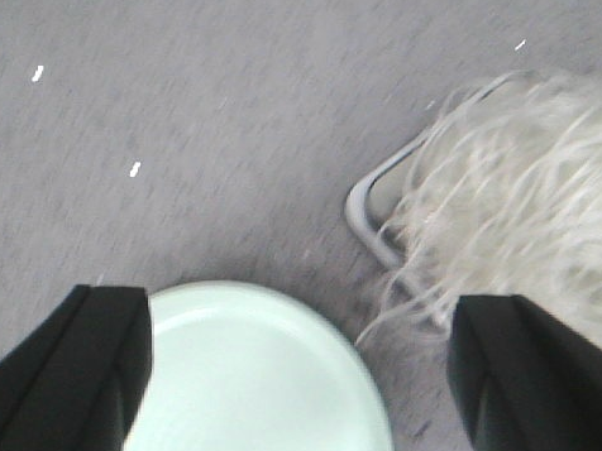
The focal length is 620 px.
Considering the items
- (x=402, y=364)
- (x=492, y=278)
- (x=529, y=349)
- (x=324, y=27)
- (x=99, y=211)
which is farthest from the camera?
(x=324, y=27)

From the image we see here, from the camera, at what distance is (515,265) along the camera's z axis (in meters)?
0.272

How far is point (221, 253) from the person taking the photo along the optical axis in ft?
1.208

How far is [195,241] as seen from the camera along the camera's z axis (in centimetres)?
37.2

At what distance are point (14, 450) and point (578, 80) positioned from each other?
396 mm

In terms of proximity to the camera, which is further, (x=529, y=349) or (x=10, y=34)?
(x=10, y=34)

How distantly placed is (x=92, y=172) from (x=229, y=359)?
0.485 ft

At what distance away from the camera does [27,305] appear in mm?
369

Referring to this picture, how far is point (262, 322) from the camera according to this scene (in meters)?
0.349

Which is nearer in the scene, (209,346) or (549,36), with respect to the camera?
(209,346)

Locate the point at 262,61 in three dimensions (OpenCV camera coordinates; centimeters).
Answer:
(-2.6, -11.0, 40.9)

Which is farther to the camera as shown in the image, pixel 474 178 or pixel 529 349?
pixel 474 178

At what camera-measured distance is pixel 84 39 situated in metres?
0.423

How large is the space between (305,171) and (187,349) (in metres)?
0.125

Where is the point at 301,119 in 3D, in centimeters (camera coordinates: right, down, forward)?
(0.0, -6.8, 39.3)

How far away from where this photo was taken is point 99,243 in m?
0.377

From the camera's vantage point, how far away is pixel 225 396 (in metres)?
0.342

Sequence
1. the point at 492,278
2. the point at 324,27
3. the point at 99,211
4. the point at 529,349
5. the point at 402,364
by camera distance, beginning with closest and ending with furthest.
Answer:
the point at 529,349 → the point at 492,278 → the point at 402,364 → the point at 99,211 → the point at 324,27

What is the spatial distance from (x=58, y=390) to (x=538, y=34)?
39.7cm

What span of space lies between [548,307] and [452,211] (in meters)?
0.064

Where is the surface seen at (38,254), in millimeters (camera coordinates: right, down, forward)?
(-157, 17, 378)

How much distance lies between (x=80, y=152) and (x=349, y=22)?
19.7cm

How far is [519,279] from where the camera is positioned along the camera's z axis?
10.61 inches
